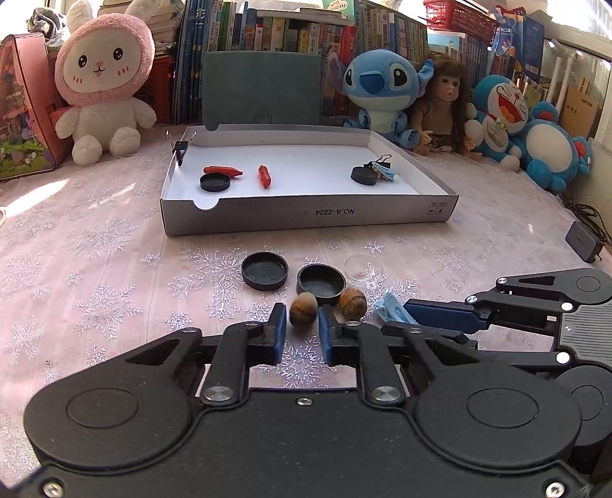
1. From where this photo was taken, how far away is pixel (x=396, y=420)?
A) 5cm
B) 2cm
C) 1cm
A) 5cm
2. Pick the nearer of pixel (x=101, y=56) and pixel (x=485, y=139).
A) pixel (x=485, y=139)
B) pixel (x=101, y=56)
B) pixel (x=101, y=56)
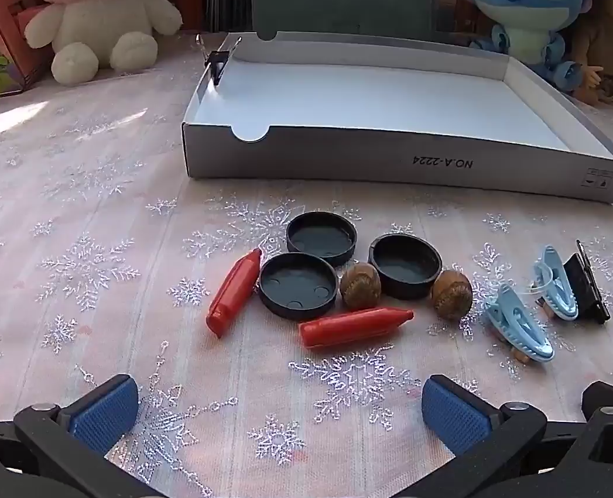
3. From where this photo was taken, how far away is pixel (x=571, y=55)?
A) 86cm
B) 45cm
B) 45cm
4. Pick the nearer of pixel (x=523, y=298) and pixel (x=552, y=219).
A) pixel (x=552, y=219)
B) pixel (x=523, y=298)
B) pixel (x=523, y=298)
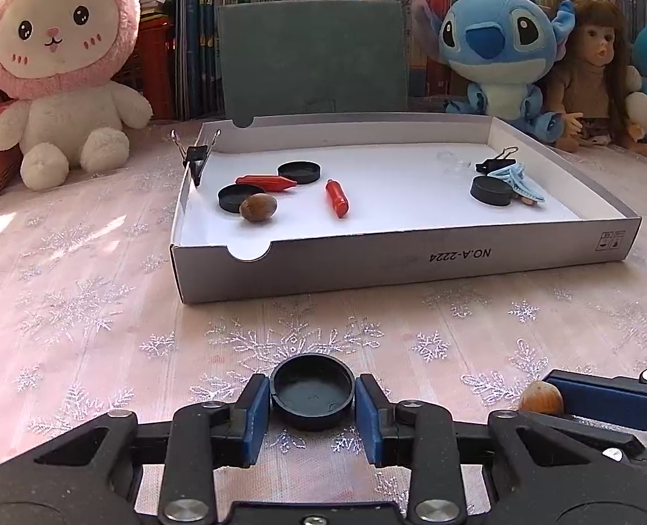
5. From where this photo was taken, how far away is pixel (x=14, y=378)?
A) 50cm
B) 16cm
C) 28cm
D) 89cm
B) 16cm
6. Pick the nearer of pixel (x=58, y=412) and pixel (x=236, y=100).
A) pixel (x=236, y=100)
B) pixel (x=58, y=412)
B) pixel (x=58, y=412)
